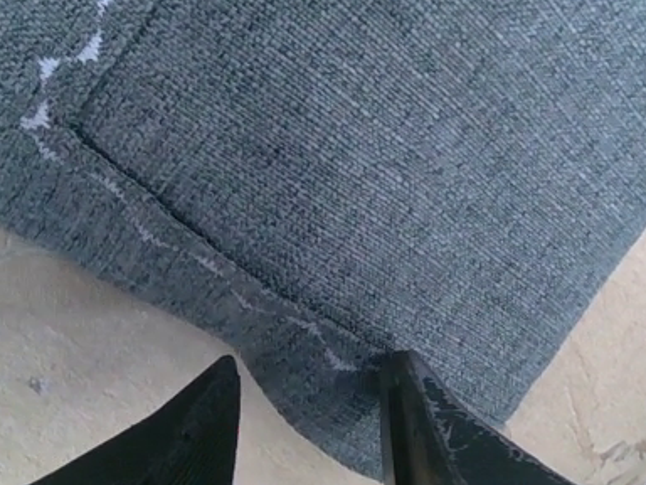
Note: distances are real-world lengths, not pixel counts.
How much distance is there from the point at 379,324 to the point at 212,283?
0.128ft

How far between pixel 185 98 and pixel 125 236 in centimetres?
2.9

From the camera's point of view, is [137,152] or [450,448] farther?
[137,152]

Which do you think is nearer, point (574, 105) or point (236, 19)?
point (236, 19)

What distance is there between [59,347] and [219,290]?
0.036 metres

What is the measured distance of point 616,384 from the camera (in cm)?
23.6

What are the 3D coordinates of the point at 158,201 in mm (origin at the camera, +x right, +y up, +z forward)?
(-30, 8, 136)

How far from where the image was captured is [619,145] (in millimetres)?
165

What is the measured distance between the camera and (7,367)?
0.152 metres

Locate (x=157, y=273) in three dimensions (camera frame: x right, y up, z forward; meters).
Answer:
(-0.033, -0.006, 0.147)

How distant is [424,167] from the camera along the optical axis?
0.151 m

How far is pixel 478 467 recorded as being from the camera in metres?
0.088

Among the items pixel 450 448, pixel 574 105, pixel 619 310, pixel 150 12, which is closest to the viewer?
pixel 450 448

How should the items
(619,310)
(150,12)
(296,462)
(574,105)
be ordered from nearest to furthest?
1. (150,12)
2. (574,105)
3. (296,462)
4. (619,310)

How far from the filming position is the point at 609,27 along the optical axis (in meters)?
0.150

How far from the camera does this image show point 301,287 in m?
0.153

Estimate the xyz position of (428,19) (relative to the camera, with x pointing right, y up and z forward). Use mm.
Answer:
(20, 43, 137)

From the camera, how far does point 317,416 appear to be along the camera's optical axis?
0.563 feet

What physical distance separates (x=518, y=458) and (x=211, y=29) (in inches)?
3.38

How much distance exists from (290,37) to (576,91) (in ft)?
0.214

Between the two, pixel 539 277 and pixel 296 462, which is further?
pixel 296 462

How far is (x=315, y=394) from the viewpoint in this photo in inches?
6.63

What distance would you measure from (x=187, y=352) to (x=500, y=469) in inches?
3.74
